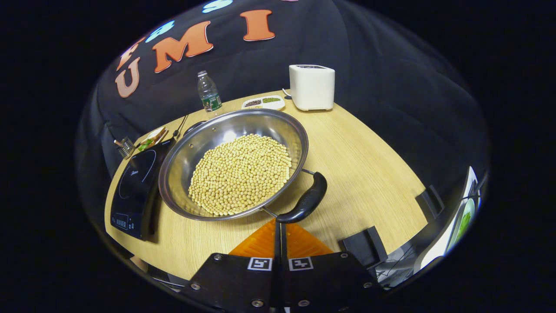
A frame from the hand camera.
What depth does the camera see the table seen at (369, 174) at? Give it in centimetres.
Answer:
20.0 centimetres
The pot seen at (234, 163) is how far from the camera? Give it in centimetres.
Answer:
24.1 centimetres
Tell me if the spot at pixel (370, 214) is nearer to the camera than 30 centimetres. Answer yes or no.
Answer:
Yes
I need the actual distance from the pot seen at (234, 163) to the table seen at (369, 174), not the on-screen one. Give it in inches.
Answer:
9.4 inches
